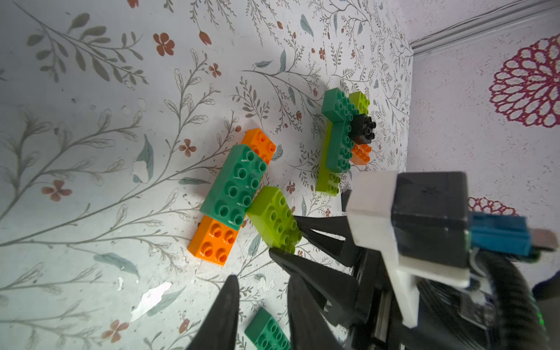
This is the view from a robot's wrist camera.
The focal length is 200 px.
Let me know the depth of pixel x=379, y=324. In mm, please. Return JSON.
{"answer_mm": 128}
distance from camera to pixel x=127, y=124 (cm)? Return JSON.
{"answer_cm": 14.3}
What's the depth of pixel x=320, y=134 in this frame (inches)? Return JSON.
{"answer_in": 11.7}
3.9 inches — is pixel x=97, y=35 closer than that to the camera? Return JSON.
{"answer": false}
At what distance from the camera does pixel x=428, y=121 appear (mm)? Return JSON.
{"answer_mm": 649}
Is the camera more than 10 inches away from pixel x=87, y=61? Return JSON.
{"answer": false}
